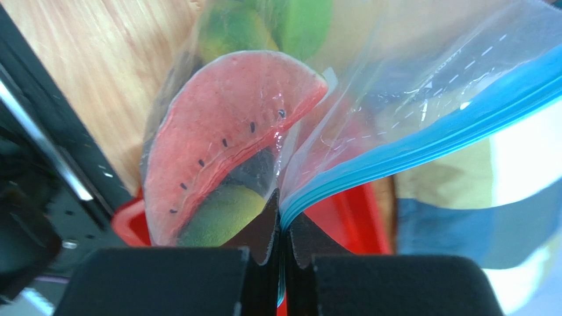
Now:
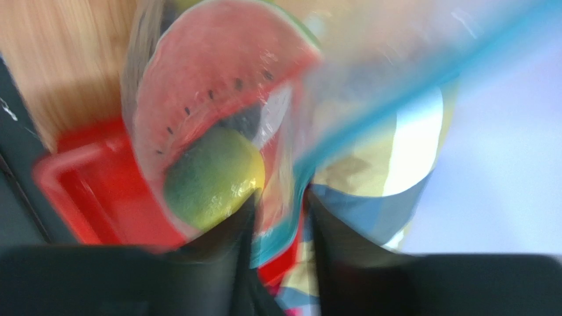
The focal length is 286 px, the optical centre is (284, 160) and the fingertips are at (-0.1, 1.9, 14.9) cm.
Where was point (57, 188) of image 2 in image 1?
[127, 235]
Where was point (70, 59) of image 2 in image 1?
[135, 124]
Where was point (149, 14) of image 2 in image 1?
[177, 71]
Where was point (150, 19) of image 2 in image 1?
[176, 76]
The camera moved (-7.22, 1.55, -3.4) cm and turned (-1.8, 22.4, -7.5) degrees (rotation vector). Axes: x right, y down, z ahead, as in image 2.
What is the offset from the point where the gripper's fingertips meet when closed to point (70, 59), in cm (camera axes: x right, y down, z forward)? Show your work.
Same point in image 1: (135, 124)
Lens distortion: small
Corrected for the turn = (135, 124) rotated by (1.8, -22.4, 7.5) degrees = (-47, 64)
Disparity in x = -47 − 70 = -117 px
Pixels from centre = -47 − 284 = -331 px
Depth = (focal length × move right − pixels from centre × move ahead) ÷ disparity = (286 × (-7.22) − (-331) × (-3.4)) ÷ (-117) = (-2064.92 − 1125.4) ÷ (-117) = -3190.32 ÷ (-117) = 27.3 cm
Right of the camera ≈ -20.8 cm
Down from the camera ≈ -9.8 cm
From the fingertips = (right, down, depth) − fingertips = (-20.8, -9.8, 27.3) − (-0.1, 1.9, 14.9) = (-20.7, -11.7, 12.4) cm
Would closing now pinch that exact spot? no
